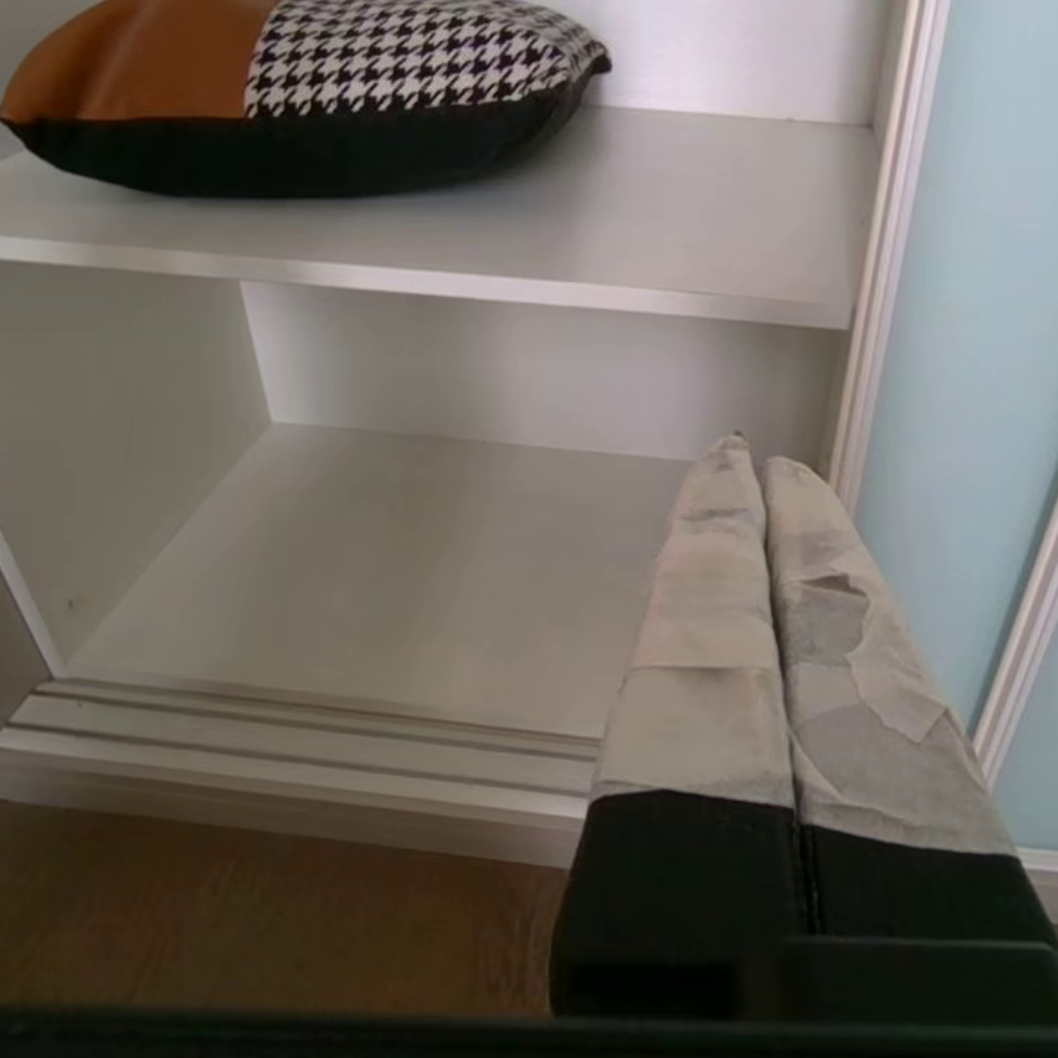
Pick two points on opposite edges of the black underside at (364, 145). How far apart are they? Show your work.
True span ~ 38.2 cm
Edges: (60, 168), (556, 131)
Apparent span = sqrt((556 - 60)**2 + (168 - 131)**2) = 497 px
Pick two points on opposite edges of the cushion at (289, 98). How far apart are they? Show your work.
True span ~ 41.4 cm
Edges: (5, 98), (581, 98)
Apparent span = 581 - 5 = 576 px
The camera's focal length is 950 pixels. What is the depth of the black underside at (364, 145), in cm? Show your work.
Distance = focal length * true span / apparent span = 950 * 38.2 / 497 = 73.0 cm
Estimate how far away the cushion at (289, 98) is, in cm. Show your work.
Distance = focal length * true span / apparent span = 950 * 41.4 / 576 = 68.3 cm
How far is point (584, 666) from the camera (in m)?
1.029
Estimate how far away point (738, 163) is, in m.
0.891
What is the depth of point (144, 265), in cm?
67.4
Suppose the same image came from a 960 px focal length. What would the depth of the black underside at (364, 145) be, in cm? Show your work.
Distance = focal length * true span / apparent span = 960 * 38.2 / 497 = 73.8 cm
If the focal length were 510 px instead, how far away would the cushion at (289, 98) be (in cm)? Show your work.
Distance = focal length * true span / apparent span = 510 * 41.4 / 576 = 36.7 cm
